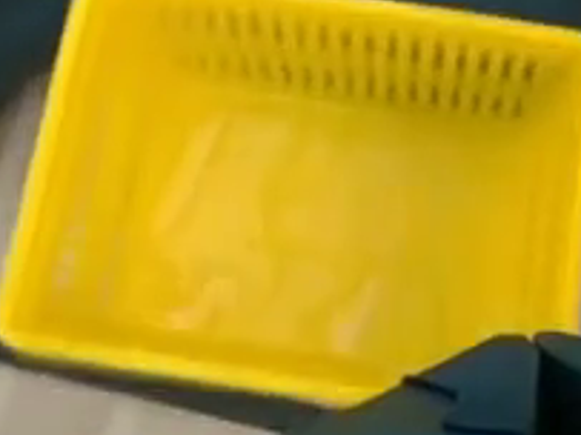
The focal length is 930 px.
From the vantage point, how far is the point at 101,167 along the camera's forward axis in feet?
0.950

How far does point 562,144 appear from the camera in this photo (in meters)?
0.273

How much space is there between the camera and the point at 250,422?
45.4 centimetres

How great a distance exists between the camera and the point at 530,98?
29.1 centimetres

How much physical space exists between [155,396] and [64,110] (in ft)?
0.740

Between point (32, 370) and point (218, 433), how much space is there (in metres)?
0.096

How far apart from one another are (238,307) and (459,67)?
10.6cm

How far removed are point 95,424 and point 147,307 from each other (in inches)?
6.90

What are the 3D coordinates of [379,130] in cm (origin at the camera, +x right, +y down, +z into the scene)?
(3.2, -3.0, 31.9)

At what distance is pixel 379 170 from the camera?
31.7 cm

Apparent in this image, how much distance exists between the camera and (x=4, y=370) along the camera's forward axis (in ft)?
1.560

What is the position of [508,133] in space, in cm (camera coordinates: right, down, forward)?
(7.5, -2.9, 30.9)

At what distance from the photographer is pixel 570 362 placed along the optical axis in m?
0.089

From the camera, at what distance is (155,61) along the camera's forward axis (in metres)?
0.307

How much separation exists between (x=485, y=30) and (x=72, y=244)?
0.135 metres

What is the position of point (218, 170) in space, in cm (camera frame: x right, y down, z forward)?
(-2.3, -1.6, 32.2)

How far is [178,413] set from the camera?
461 millimetres

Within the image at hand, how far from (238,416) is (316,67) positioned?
0.211 m
